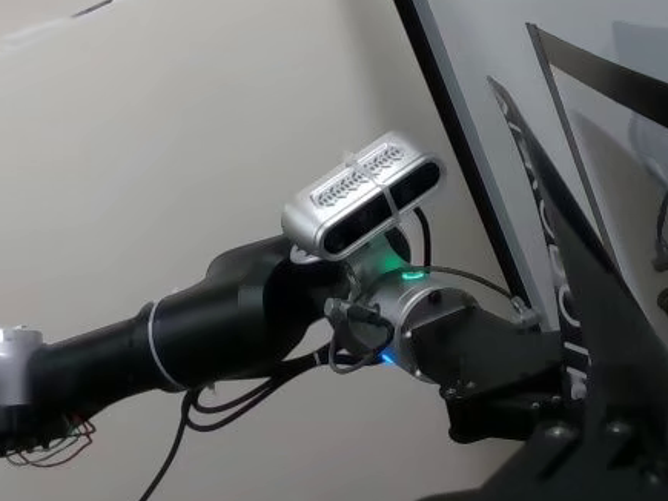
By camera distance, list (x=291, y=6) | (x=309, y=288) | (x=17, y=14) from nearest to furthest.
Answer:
(x=309, y=288) < (x=291, y=6) < (x=17, y=14)

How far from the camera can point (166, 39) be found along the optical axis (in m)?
1.034

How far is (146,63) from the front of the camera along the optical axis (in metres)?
1.042

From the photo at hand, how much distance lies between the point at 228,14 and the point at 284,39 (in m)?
0.066

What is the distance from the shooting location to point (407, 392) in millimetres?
1077

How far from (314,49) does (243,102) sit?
0.098 metres

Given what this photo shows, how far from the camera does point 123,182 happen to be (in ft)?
3.508

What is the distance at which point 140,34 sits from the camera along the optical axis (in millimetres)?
1036

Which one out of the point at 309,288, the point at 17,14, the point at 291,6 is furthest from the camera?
the point at 17,14

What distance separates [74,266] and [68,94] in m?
0.194

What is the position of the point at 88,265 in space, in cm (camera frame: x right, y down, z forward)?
(-28.0, 1.6, 109.0)

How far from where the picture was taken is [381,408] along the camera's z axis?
108.0 cm

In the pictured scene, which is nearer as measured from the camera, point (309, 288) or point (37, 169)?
point (309, 288)

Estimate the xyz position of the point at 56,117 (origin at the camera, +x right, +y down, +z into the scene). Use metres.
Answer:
(-0.307, -0.148, 1.061)

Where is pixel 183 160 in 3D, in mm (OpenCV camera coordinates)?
(-169, -101, 1060)

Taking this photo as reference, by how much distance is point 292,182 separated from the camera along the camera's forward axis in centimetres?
105.7

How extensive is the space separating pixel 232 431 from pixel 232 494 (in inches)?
3.08

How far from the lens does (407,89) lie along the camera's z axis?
3.361ft

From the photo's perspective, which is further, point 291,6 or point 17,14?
point 17,14

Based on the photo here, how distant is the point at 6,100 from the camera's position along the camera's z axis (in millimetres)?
1061

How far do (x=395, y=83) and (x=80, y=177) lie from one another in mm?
369

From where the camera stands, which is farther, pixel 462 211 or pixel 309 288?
pixel 462 211

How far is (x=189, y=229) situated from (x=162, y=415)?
21.7 centimetres
